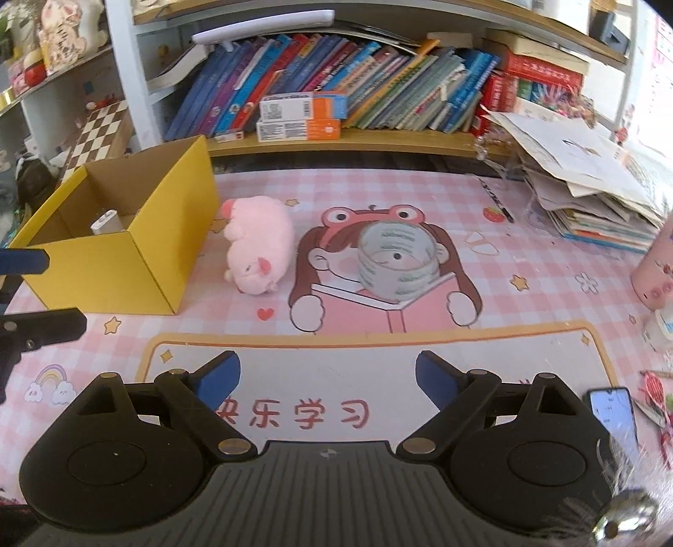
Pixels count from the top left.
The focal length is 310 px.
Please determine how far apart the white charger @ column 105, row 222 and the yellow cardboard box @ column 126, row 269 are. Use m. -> Approx. 0.17 metres
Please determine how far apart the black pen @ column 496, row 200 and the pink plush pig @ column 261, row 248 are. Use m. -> Approx. 0.38 metres
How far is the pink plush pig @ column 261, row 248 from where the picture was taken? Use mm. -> Approx. 296 millimetres
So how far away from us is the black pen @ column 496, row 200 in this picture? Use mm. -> Approx. 437 millimetres
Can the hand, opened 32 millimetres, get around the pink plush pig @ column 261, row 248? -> No
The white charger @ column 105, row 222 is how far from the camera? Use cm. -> Approx. 36 centimetres
